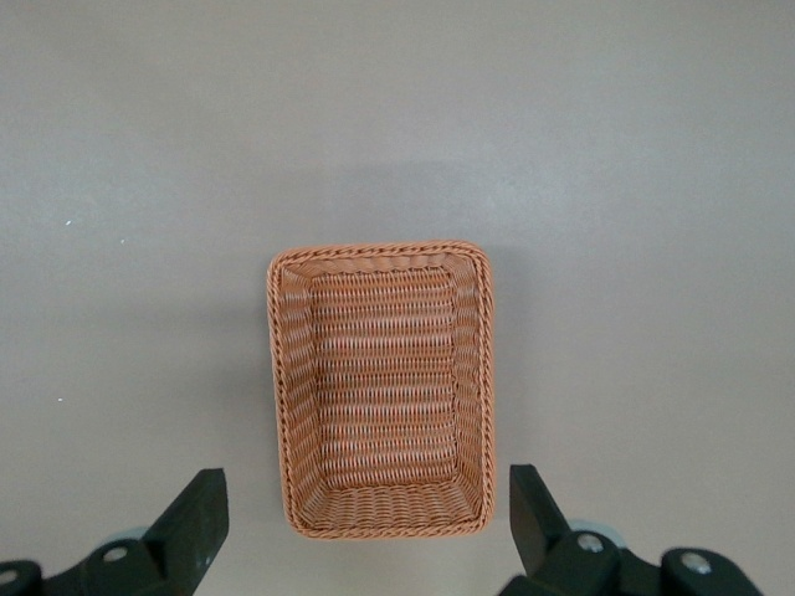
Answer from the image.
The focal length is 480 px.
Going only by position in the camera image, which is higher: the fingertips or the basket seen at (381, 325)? The basket seen at (381, 325)
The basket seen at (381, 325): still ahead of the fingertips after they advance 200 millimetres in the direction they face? Yes
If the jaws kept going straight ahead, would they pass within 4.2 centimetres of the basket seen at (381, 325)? Yes
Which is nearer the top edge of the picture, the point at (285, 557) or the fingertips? The fingertips
